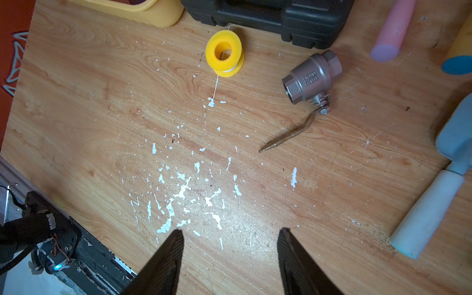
1. Estimate how far from the lens the yellow tape roll @ (223, 52) is. Report lengths in mm. A rough figure will do.
I'd say 269 mm.
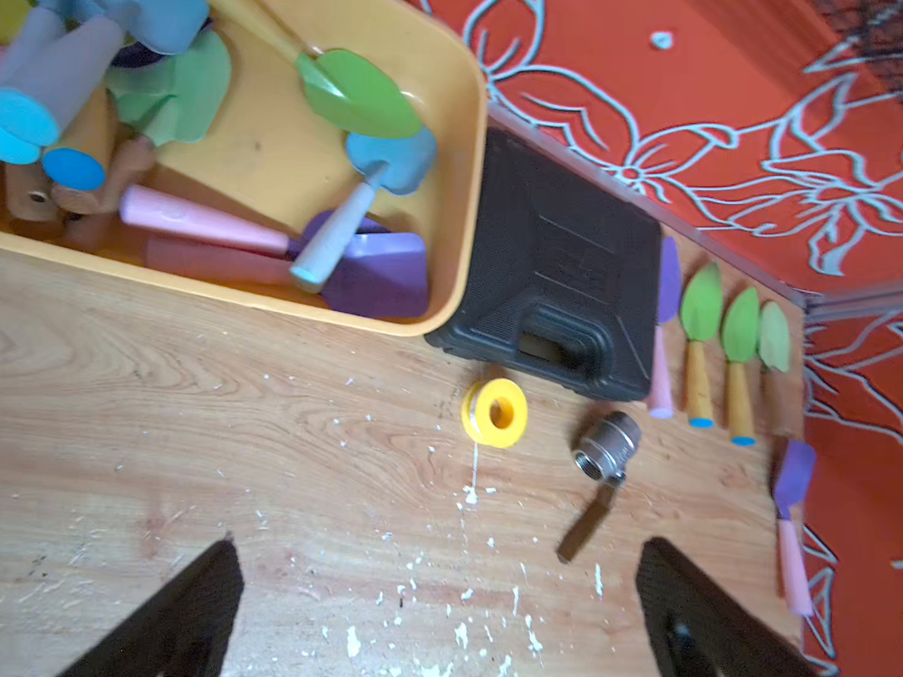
2. Estimate how far from the lens the yellow tape roll is. Report lengths in mm. A rough figure will do.
I'd say 391 mm.
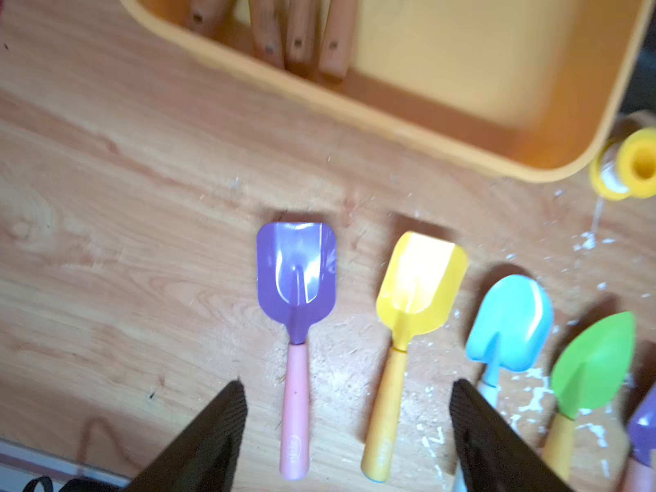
3. Estimate how far from the lens the outermost pale green shovel @ (591, 367) is. Report lengths in mm. A rough figure will do.
I'd say 274 mm.
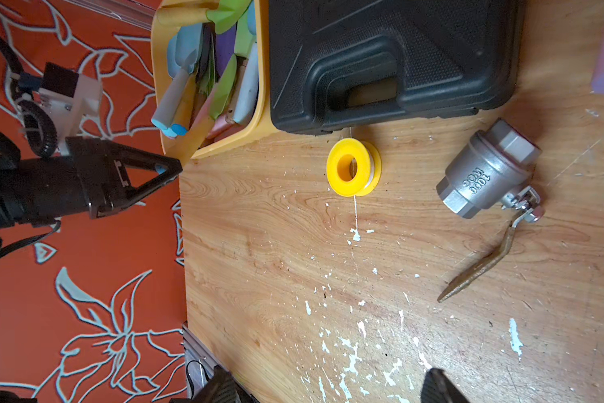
4. Estimate how far from the lens the black case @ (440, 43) is. Report lengths in mm. A rough figure will do.
I'd say 180 mm.
